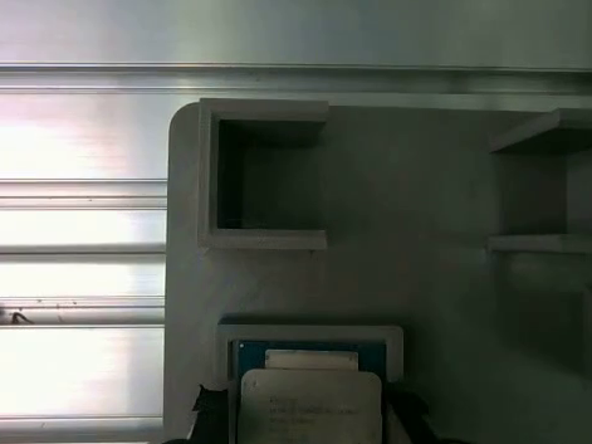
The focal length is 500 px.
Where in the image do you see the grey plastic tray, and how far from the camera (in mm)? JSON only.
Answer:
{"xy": [427, 174], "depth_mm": 169}

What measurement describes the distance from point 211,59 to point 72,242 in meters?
0.079

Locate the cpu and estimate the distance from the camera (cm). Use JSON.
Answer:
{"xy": [309, 443], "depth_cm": 14.9}

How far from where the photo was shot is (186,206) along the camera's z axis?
0.163 meters

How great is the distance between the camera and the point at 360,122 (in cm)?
16.8

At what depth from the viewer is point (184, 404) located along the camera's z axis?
161mm

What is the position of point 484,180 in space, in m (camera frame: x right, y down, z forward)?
(0.063, -0.014, 0.170)

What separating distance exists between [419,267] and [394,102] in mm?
58

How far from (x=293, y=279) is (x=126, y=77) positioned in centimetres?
9.0

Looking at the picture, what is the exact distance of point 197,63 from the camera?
0.170m

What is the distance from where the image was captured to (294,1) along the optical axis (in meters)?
0.173

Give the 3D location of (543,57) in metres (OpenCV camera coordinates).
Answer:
(0.088, -0.059, 0.179)

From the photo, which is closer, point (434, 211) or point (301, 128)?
point (301, 128)

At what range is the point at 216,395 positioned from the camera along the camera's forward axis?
146 millimetres

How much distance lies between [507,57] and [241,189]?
4.14 inches

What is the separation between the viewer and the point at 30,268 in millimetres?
165

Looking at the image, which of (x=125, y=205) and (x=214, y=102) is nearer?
(x=214, y=102)

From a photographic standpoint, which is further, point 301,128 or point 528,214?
point 528,214

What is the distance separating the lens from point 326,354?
153mm
